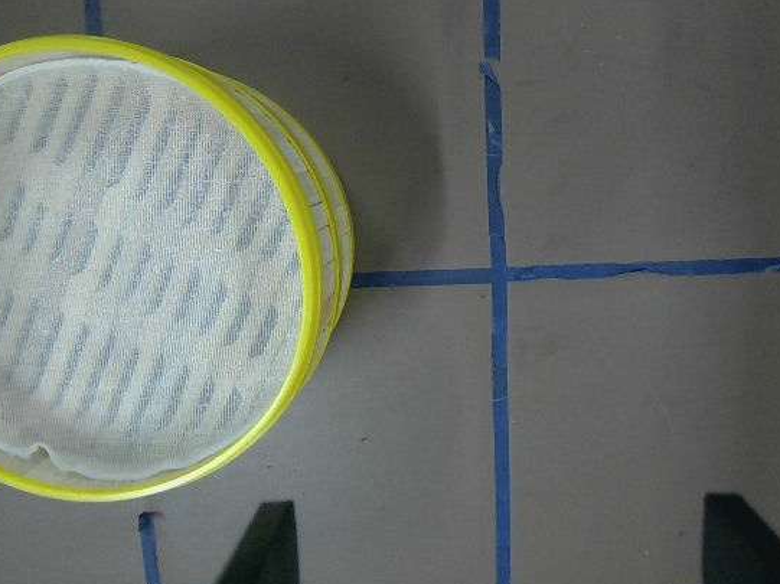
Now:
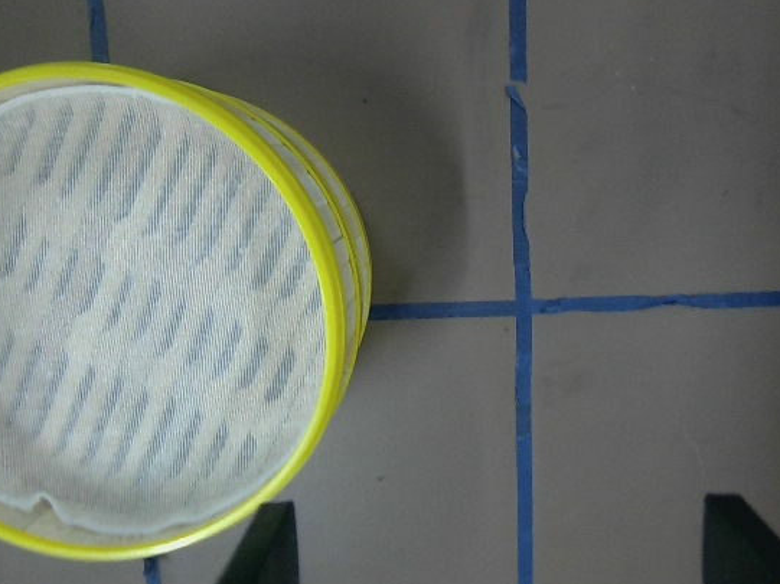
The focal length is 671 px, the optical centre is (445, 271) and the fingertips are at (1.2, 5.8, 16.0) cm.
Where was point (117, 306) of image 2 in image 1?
[109, 267]
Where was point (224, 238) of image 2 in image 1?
[209, 203]
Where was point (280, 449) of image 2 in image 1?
[262, 400]
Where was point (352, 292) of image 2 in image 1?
[330, 254]
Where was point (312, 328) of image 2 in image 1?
[292, 287]
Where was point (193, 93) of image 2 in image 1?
[181, 65]
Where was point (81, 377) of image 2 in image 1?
[76, 334]
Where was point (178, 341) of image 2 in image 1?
[166, 300]
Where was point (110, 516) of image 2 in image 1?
[103, 464]
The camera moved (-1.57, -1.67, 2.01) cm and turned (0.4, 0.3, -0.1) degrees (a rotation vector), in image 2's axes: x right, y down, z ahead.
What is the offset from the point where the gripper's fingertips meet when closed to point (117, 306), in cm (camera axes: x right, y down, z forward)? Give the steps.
In image 1: (109, 267)
Lens distortion: small
With the camera's turn undone = (109, 267) rotated by (-0.4, -0.3, 0.1) degrees = (105, 271)
Disparity in y = 271 − 306 = -35 px
Pixels from centre = 271 − 271 = 0 px
Depth = (focal length × move down − pixels from centre × move ahead) ÷ disparity = (671 × (-1.67) − 0 × 2.01) ÷ (-35) = (-1120.57 − 0) ÷ (-35) = -1120.57 ÷ (-35) = 32.0 cm
Right of the camera = (x − centre x) × depth ÷ focal length = (117 − 445) × 32.0 ÷ 671 = -15.6 cm
Down from the camera = (y − centre y) × depth ÷ focal length = (306 − 271) × 32.0 ÷ 671 = 1.7 cm
Offset = (right, down, depth) − fingertips = (-15.6, 1.7, 32.0) − (1.2, 5.8, 16.0) = (-16.8, -4.1, 16.0) cm
Is that point where the fingertips would close? no
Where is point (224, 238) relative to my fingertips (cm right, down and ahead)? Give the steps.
In image 1: (209, 203)
Lens distortion: small
With the camera's turn undone = (209, 203) rotated by (-0.4, -0.3, 0.1) degrees = (205, 207)
Disparity in y = 207 − 238 = -31 px
Pixels from centre = 207 − 271 = -64 px
Depth = (focal length × move down − pixels from centre × move ahead) ÷ disparity = (671 × (-1.67) − (-64) × 2.01) ÷ (-31) = (-1120.57 − (-128.64)) ÷ (-31) = -991.93 ÷ (-31) = 32.0 cm
Right of the camera = (x − centre x) × depth ÷ focal length = (224 − 445) × 32.0 ÷ 671 = -10.5 cm
Down from the camera = (y − centre y) × depth ÷ focal length = (238 − 271) × 32.0 ÷ 671 = -1.6 cm
Offset = (right, down, depth) − fingertips = (-10.5, -1.6, 32.0) − (1.2, 5.8, 16.0) = (-11.7, -7.4, 16.0) cm
Is that point where the fingertips would close? no
